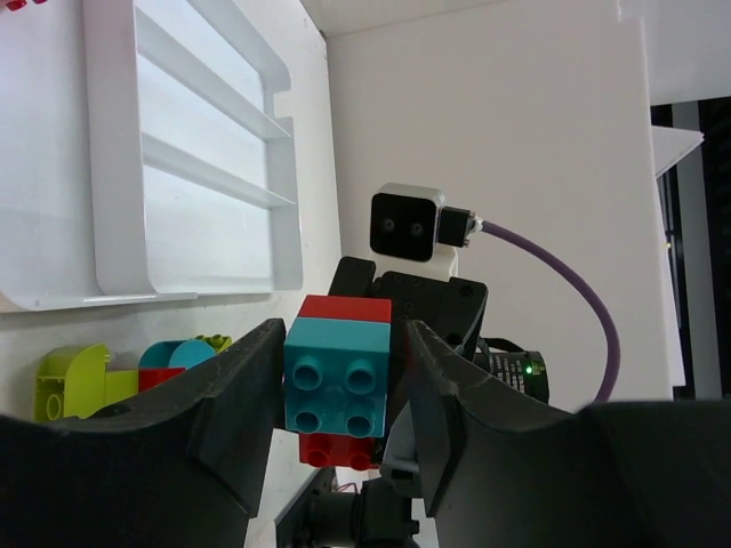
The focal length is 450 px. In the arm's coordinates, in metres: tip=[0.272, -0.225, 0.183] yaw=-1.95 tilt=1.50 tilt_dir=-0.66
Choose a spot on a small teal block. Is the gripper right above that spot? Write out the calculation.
Small teal block: pixel (336, 359)
Going straight down, the gripper lands at: (350, 328)
Gap right in the picture ≈ -0.012 m
Gap up in the picture ≈ -0.012 m
Picture right, in the arm's axes = (cos(yaw), sin(yaw)) = (cos(-1.95), sin(-1.95)) = (-0.370, -0.929)
Picture up, in the arm's axes = (-sin(yaw), cos(yaw)) = (0.929, -0.370)
Move = gap right × picture right + gap up × picture up = -0.012 × (-0.370, -0.929) + (-0.012) × (0.929, -0.370) = (-0.007, 0.016) m
Target = tip + move = (0.272, -0.225) + (-0.007, 0.016) = (0.265, -0.209) m
Distance to move = √((-0.007)² + 0.016²) = 0.017 m
Lined up (within 0.02 m)? 0.017 < 0.02, so yes
